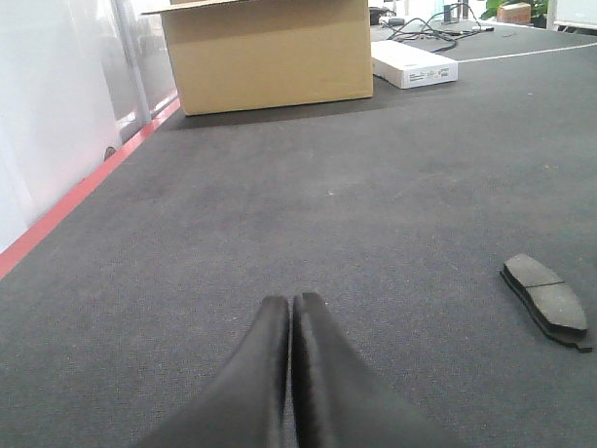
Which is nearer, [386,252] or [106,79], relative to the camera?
[386,252]

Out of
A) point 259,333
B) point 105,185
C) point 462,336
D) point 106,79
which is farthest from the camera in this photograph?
point 106,79

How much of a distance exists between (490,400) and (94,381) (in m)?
0.285

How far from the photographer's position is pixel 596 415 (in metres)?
0.298

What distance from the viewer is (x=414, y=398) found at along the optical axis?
0.324m

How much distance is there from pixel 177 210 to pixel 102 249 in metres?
0.114

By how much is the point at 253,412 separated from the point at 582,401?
308 mm

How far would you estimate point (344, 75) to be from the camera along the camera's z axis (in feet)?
3.610

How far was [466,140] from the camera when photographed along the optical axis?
76.5 centimetres

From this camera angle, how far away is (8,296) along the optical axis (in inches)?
19.72

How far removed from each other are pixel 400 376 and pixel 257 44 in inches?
35.92

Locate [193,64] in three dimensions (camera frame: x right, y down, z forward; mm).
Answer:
(-244, -370, 1105)

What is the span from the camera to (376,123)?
92.3cm

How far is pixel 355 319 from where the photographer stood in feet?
1.312

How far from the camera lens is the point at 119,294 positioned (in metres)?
0.477

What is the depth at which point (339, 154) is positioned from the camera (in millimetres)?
777

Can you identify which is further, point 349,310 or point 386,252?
point 386,252

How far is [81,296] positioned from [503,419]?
0.389 meters

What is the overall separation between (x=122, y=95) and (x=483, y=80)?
85.1 cm

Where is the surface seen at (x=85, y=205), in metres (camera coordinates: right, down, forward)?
(-0.312, -0.026, 0.702)

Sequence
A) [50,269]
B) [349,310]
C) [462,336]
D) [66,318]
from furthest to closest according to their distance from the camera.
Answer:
1. [50,269]
2. [66,318]
3. [349,310]
4. [462,336]

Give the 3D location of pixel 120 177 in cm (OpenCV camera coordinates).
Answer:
(-30.0, -7.8, 80.4)

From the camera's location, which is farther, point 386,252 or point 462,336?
point 386,252
